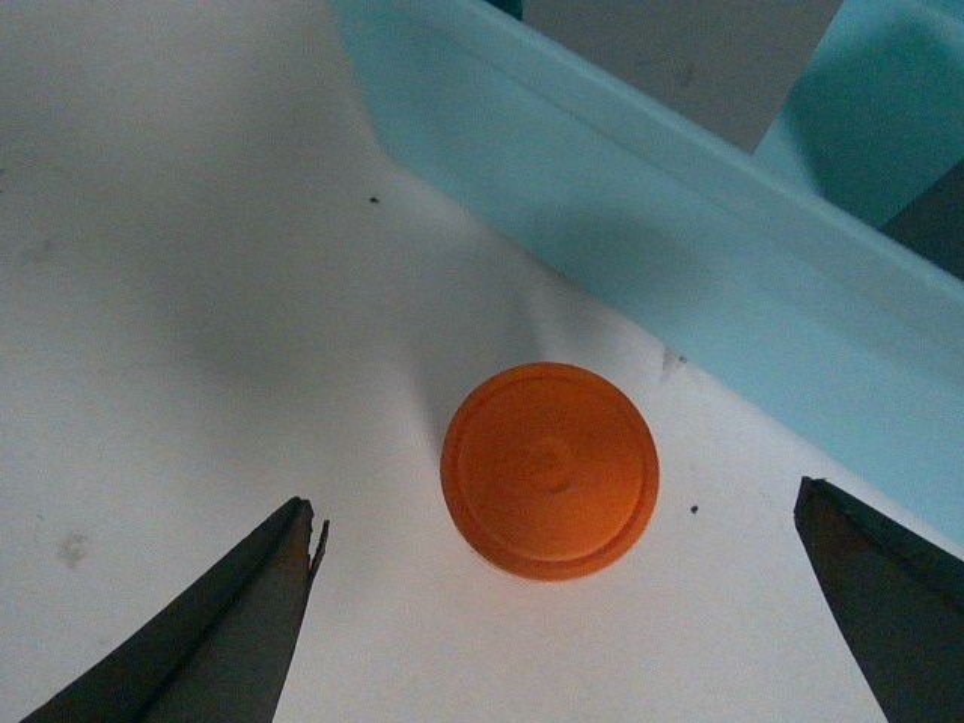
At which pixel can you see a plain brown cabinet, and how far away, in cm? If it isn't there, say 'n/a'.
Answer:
n/a
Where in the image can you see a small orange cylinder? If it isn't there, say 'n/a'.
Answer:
<550, 470>
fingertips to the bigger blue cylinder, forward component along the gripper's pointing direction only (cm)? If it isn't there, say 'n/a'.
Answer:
n/a
